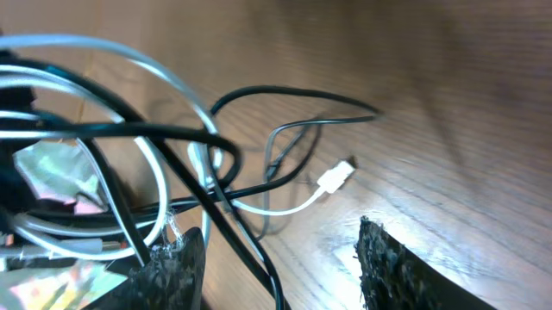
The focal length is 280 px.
How far must I push the gripper forward so the fingertips line up with the small white plug? about 4.7 in
gripper has to go left to reach the small white plug? no
